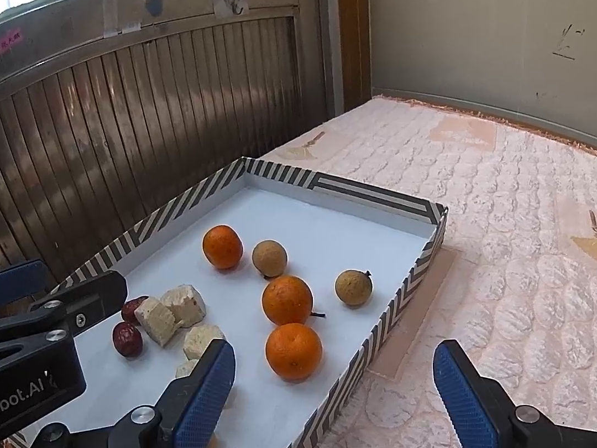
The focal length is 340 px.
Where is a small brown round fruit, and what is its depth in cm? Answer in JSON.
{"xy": [352, 285], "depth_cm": 21.7}
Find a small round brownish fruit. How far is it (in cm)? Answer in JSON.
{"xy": [269, 255], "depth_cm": 24.1}
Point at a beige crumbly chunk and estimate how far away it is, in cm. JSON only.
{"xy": [155, 318], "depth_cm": 19.6}
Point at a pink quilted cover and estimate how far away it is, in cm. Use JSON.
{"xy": [554, 308], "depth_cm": 21.5}
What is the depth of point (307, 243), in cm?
28.4
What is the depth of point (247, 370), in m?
0.194
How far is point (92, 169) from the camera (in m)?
0.357
